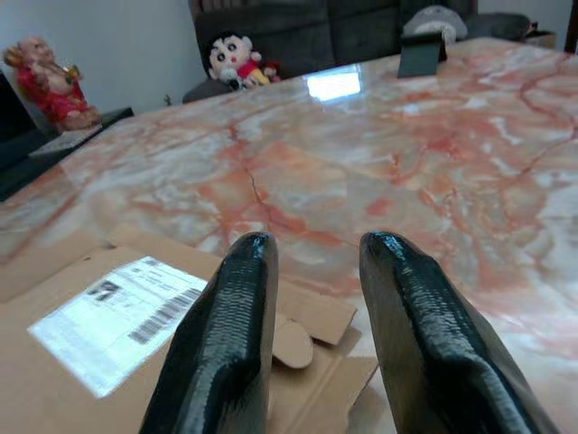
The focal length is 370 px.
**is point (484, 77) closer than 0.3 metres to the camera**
no

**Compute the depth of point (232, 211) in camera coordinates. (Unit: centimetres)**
Roughly 34.4 centimetres.

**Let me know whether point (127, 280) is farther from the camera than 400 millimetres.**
no

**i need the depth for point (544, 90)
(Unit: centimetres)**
Around 43.3 centimetres.

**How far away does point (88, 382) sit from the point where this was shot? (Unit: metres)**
Its depth is about 0.188 metres.

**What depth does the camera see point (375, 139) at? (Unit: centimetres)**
Approximately 41.3 centimetres.

